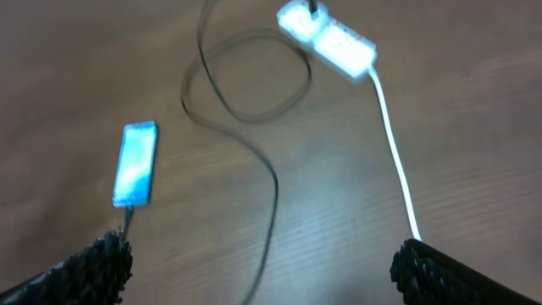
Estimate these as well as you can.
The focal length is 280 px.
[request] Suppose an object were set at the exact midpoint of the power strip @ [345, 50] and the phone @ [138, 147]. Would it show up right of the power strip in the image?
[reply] No
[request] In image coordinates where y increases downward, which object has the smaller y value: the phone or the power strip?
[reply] The power strip
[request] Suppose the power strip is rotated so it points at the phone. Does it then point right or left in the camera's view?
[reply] Left
